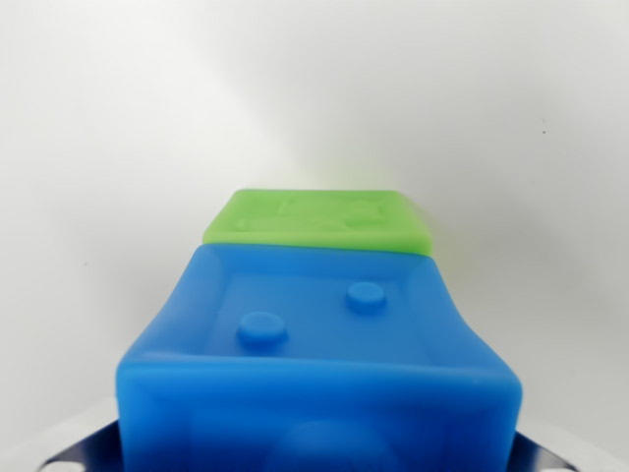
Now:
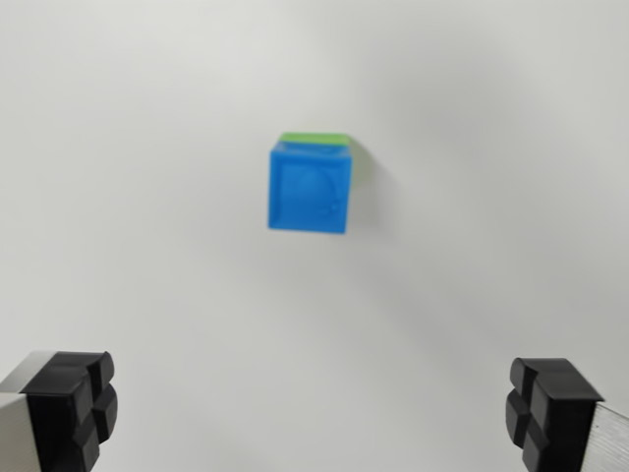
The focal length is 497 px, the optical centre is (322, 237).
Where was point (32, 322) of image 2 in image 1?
out of view
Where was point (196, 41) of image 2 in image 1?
out of view
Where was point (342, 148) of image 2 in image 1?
[424, 288]
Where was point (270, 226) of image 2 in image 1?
out of view
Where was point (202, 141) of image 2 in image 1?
[36, 208]
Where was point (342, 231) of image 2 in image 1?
out of view
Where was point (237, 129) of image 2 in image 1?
[121, 179]
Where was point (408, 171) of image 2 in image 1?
[551, 278]
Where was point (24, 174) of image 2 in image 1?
out of view
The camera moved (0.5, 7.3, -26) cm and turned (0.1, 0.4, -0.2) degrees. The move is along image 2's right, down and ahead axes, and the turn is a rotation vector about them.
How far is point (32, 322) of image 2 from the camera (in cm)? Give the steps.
Match in image 1: out of view, so can't triangulate
Depth by eye: about 47.3 cm
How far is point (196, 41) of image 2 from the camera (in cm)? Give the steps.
Match in image 1: out of view, so can't triangulate
Depth by eye: about 40.7 cm
